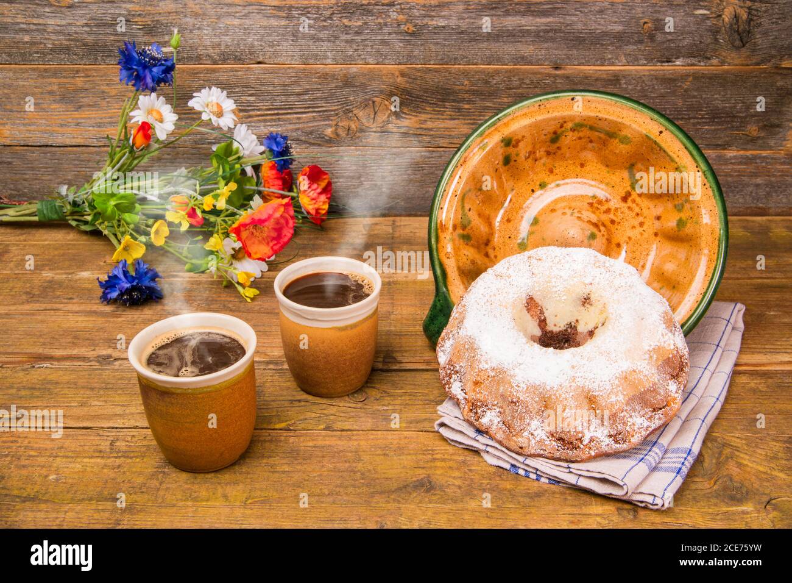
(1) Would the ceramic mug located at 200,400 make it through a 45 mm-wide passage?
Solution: no
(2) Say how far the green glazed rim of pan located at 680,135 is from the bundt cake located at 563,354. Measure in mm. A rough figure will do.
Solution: approximately 252 mm
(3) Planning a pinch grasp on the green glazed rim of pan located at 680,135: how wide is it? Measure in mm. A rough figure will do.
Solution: approximately 258 mm
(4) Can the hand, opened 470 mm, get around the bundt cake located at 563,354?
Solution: yes
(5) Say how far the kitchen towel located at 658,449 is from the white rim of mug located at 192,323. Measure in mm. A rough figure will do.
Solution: approximately 370 mm
